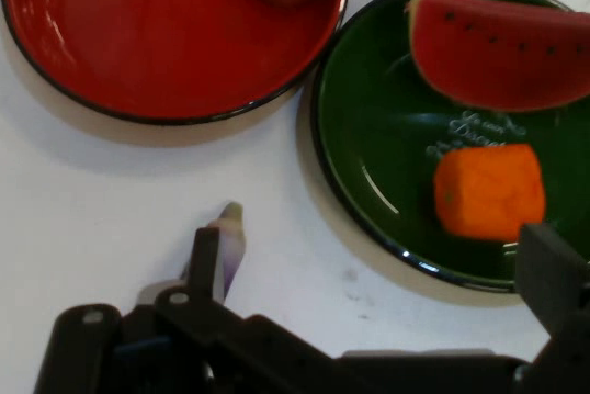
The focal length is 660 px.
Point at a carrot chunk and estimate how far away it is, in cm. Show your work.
Location: (488, 188)
Edge pixels: (434, 199), (544, 191)
Size in pixels = √((544 - 434)² + (199 - 191)²) = 110 px
Actual size ≈ 6.3 cm
Distance = focal length · actual size / size in pixels = 660 · 6.3 / 110 = 37.8 cm
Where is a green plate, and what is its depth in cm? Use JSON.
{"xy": [383, 130], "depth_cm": 45.9}
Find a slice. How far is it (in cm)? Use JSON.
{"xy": [490, 54], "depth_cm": 42.9}
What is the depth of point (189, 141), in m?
0.457
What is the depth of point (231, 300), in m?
0.412
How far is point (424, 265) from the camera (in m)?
0.395
